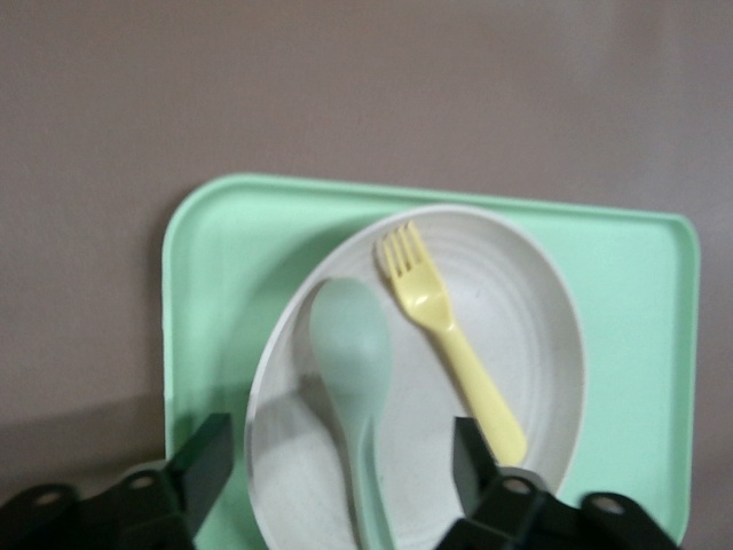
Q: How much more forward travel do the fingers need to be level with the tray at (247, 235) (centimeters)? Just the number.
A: 3.5
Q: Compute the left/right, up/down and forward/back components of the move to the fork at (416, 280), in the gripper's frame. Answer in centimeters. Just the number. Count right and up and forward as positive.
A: [+3.3, +5.7, +5.6]
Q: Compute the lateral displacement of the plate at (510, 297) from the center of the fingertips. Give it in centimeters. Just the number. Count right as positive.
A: +8.8
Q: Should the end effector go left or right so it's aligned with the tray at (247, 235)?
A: left
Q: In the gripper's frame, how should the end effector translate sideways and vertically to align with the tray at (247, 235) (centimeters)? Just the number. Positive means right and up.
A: [-4.3, +7.9]
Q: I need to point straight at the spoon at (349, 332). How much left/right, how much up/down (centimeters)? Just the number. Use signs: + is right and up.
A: [+0.2, +3.7]
